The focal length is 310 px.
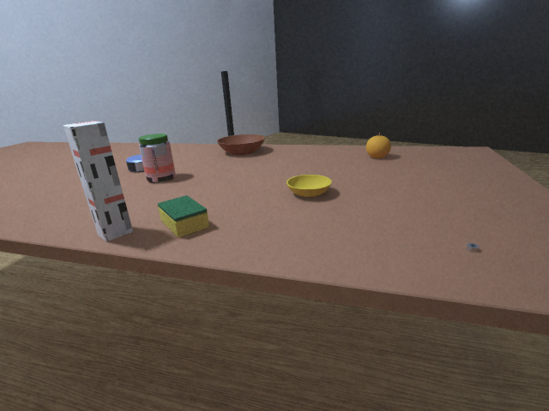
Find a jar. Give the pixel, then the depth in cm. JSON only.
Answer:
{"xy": [157, 157], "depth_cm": 75.2}

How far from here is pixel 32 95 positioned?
2.230 metres

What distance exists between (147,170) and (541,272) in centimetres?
76.8

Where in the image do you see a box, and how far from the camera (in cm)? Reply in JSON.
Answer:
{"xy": [99, 178], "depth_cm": 47.7}

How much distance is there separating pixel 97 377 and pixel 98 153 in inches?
33.02

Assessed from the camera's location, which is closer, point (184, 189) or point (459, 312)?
point (459, 312)

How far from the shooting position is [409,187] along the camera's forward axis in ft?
2.178

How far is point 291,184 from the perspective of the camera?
670 millimetres

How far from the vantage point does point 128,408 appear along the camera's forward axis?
867 millimetres

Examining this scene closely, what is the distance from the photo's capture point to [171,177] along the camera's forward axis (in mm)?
788

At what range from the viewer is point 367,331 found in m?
1.070

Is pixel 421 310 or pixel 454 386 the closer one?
pixel 421 310

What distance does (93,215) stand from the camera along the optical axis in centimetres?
50.7

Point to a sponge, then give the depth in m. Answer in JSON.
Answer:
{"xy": [184, 216], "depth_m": 0.501}

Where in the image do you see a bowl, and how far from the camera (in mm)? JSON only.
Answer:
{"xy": [309, 184], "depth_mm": 687}

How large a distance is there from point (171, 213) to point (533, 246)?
0.539 meters

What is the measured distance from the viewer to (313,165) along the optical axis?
0.850 m

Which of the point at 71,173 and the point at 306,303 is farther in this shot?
the point at 306,303

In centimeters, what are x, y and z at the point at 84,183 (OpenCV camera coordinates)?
(-29.7, -3.4, 48.3)

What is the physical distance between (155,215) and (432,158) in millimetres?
726

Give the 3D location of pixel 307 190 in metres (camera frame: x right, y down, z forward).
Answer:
(0.065, -0.030, 0.609)
